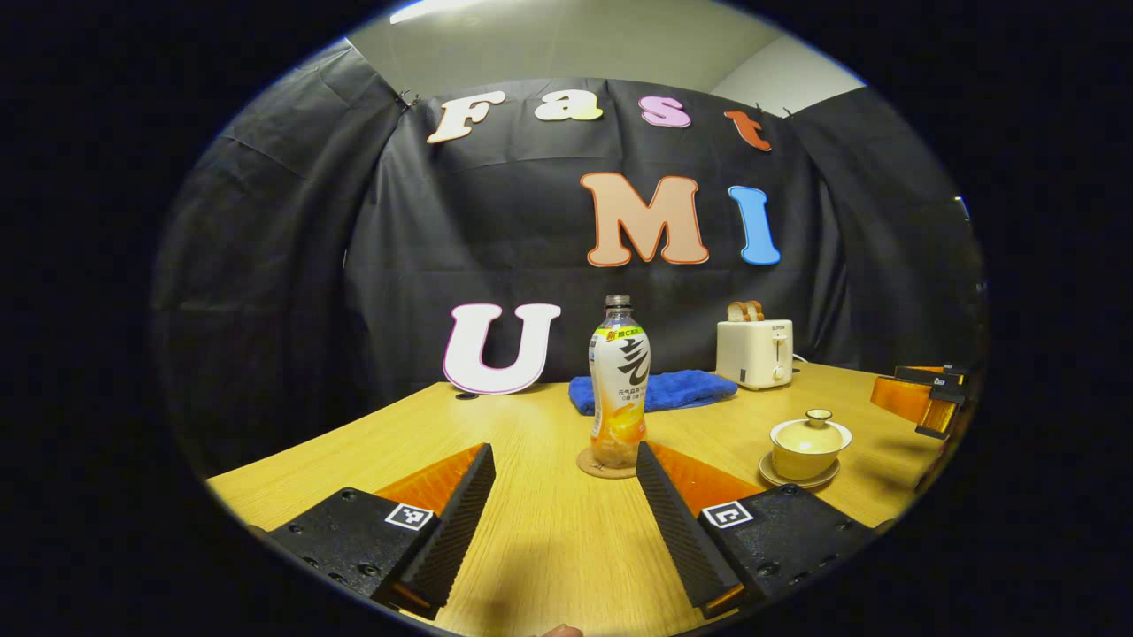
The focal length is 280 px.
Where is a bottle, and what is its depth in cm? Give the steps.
Position in the image: (620, 355)
Edges: (592, 381), (646, 381)
Apparent size = 646 − 592 = 54 px
True size ≈ 5.2 cm
Distance = focal length × true size / apparent size = 280 × 5.2 / 54 = 27.0 cm
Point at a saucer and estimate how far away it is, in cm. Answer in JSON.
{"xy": [768, 474], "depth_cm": 16.8}
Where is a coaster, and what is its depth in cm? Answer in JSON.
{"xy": [584, 461], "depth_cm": 28.2}
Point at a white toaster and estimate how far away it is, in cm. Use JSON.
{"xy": [753, 341], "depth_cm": 46.9}
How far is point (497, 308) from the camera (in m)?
0.73
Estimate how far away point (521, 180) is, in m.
0.71
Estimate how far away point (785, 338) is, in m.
0.43
